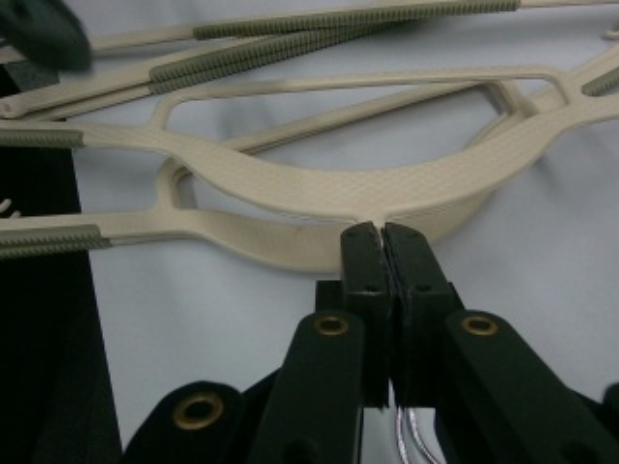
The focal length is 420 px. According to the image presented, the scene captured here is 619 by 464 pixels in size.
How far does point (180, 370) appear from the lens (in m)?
0.15

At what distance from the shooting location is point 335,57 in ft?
0.66

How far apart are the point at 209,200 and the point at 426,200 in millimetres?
102

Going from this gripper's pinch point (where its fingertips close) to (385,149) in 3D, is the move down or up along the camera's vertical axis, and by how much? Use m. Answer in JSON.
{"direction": "up", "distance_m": 0.041}

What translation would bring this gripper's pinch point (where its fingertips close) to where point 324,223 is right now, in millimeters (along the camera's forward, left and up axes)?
(41, 12, 10)

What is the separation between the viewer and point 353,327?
6.7cm

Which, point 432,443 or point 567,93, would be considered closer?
point 432,443

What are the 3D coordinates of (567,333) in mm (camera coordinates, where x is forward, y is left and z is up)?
(136, -88, -34)

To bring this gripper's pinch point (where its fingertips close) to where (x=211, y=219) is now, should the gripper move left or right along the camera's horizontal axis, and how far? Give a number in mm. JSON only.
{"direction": "left", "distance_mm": 54}

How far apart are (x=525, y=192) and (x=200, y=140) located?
0.400 feet

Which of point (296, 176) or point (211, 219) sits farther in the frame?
point (211, 219)

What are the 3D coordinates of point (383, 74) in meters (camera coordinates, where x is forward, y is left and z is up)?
(0.181, -0.033, 0.069)

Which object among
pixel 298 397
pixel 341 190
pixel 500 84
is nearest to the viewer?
pixel 298 397

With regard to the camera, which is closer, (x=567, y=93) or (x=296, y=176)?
(x=296, y=176)

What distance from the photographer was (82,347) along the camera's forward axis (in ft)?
0.53

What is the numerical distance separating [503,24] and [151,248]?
0.19 metres

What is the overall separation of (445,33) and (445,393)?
0.18m

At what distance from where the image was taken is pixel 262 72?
20.2 cm

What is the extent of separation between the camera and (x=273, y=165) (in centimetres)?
11.0

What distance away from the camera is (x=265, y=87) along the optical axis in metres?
0.19

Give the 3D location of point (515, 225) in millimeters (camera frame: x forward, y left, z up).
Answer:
(154, -78, 3)

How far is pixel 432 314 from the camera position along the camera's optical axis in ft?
0.24

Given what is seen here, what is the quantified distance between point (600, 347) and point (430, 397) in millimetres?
94

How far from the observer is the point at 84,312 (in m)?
0.17

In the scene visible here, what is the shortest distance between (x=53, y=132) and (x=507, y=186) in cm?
17.8

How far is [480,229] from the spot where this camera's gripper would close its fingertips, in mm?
65

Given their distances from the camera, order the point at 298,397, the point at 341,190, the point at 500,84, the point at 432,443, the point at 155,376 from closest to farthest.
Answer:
the point at 298,397 → the point at 341,190 → the point at 432,443 → the point at 155,376 → the point at 500,84
